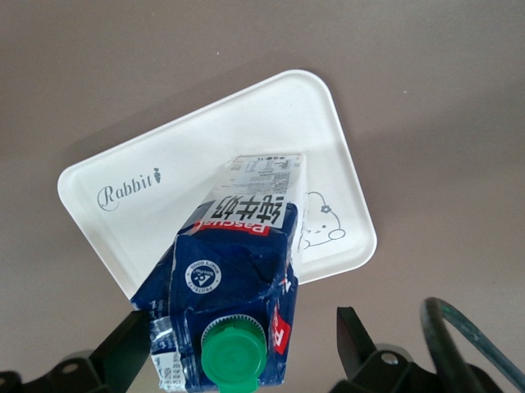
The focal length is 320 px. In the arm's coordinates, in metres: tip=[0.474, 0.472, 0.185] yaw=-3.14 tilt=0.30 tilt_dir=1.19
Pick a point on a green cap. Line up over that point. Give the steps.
Green cap: at (234, 354)
Going straight down, the gripper lands at: (243, 313)
Error right in the image ≈ 0.003 m
Error up in the image ≈ 0.014 m (measured in the arm's xy plane; from this camera angle, the point appears below the landing spot)
Image right, in the arm's axes = (cos(yaw), sin(yaw)) = (cos(-3.14), sin(-3.14)) = (-1.000, -0.002)
Image up, in the arm's axes = (-sin(yaw), cos(yaw)) = (0.002, -1.000)
Move = error right * image right + error up * image up = 0.003 * (-1.000, -0.002) + 0.014 * (0.002, -1.000) = (-0.003, -0.014) m
New position = tip + move = (0.474, 0.472) + (-0.003, -0.014) = (0.471, 0.458) m
Distance to move = sqrt((-0.003)^2 + (-0.014)^2) = 0.014 m
Lined up before moving (within 0.02 m)? 0.014 < 0.02, so yes
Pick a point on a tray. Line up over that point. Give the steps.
Tray: at (165, 171)
Going straight down, the gripper lands at: (243, 313)
Error right in the image ≈ -0.112 m
Error up in the image ≈ 0.017 m
Image right, in the arm's axes = (cos(yaw), sin(yaw)) = (cos(-3.14), sin(-3.14)) = (-1.000, -0.002)
Image up, in the arm's axes = (-sin(yaw), cos(yaw)) = (0.002, -1.000)
Move = error right * image right + error up * image up = -0.112 * (-1.000, -0.002) + 0.017 * (0.002, -1.000) = (0.112, -0.017) m
New position = tip + move = (0.474, 0.472) + (0.112, -0.017) = (0.586, 0.455) m
Distance to move = sqrt(0.112^2 + (-0.017)^2) = 0.113 m
Lined up before moving (within 0.02 m)? 0.113 >= 0.02, so no
